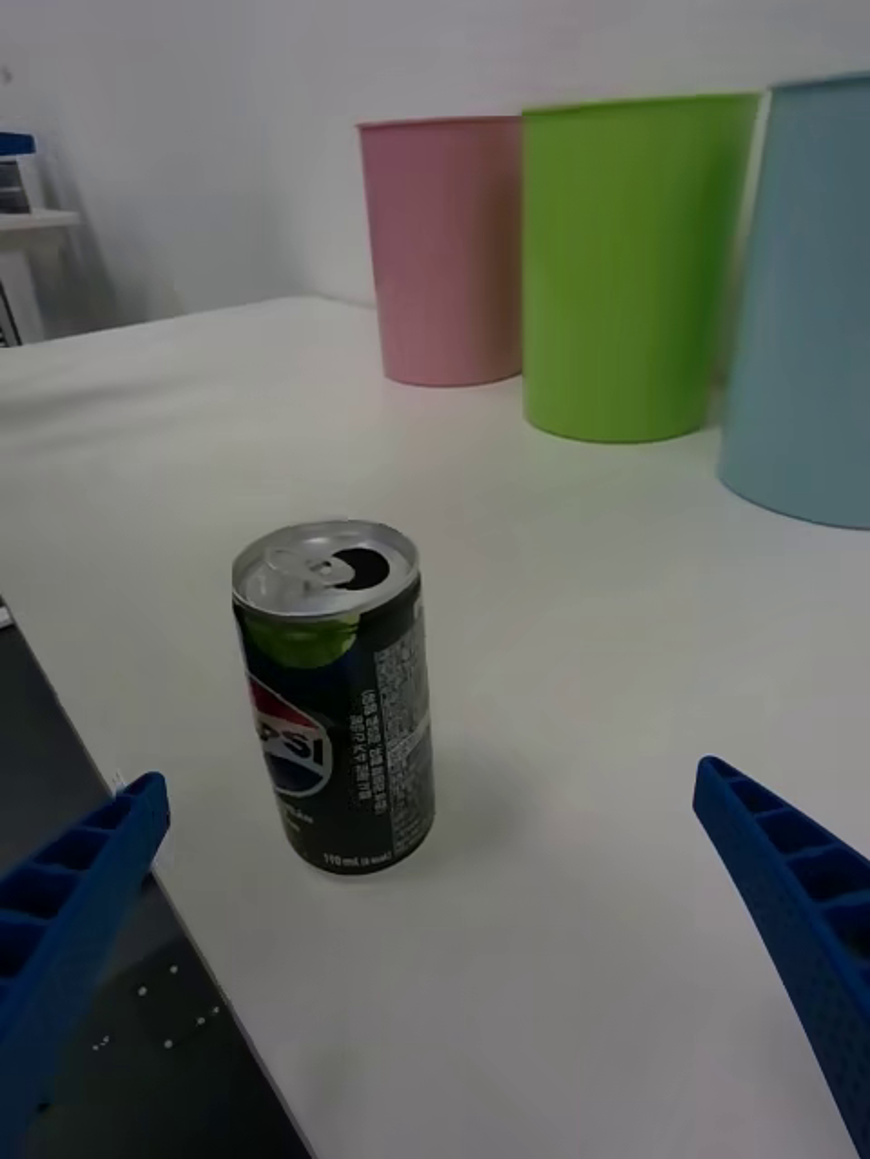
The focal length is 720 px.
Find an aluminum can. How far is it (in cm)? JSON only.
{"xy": [336, 699], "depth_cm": 18.8}
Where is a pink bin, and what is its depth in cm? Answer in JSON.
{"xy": [444, 245], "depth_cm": 62.6}
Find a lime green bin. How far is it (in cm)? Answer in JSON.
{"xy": [633, 263], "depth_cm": 48.1}
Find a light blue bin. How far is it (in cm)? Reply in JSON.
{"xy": [809, 301], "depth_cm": 37.7}
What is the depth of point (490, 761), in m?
0.269
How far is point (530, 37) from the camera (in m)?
0.672
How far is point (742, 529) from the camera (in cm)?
42.0
